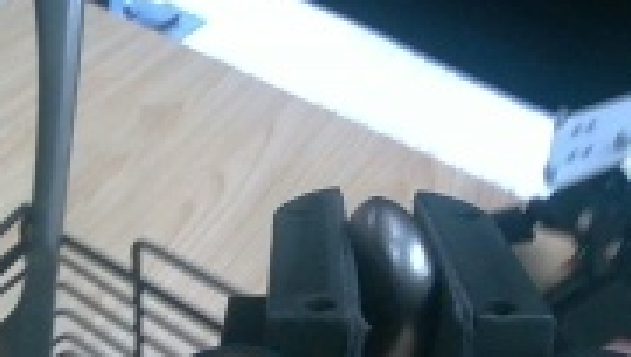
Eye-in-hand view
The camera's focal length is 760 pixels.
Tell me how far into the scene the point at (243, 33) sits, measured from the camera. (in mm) About 1758 millimeters
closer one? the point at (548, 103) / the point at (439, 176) The point at (439, 176)
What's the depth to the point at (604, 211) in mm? About 351 millimeters
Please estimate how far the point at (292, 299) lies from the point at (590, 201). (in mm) About 300 millimeters
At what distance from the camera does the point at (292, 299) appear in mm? About 80 millimeters
